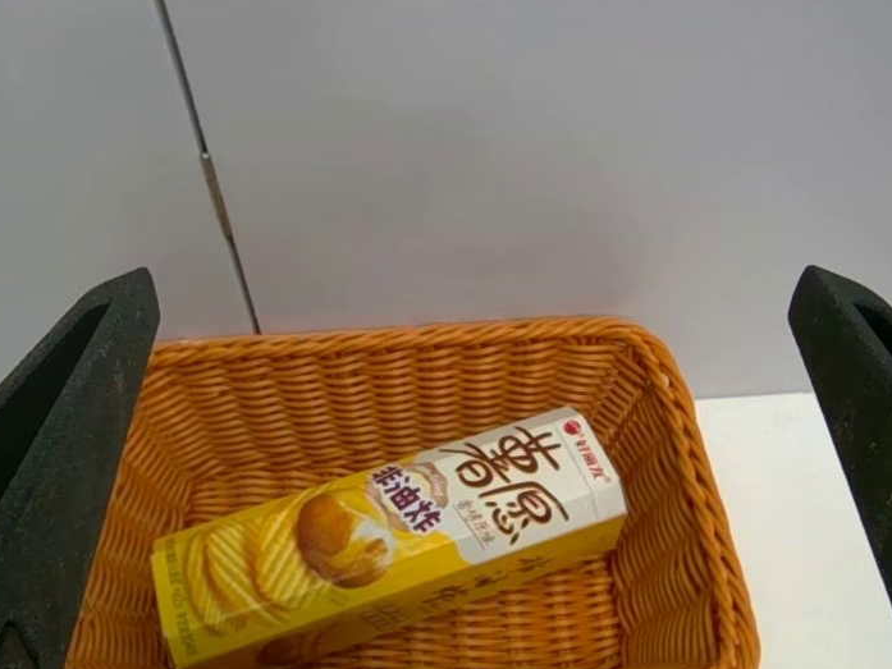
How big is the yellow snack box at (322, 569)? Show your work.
Actual span ≈ 21.4 cm
Edge pixels: (162, 623), (614, 472)
Span in the image = √((614 − 162)² + (623 − 472)²) = 477 px
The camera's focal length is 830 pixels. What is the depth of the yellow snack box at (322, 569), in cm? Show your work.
Depth = focal length × actual span ÷ span in the image = 830 × 21.4 ÷ 477 = 37.2 cm
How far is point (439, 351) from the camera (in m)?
0.433
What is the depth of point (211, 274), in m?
0.404
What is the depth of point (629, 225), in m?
0.396
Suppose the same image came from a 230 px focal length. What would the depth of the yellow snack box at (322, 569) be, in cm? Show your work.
Depth = focal length × actual span ÷ span in the image = 230 × 21.4 ÷ 477 = 10.3 cm
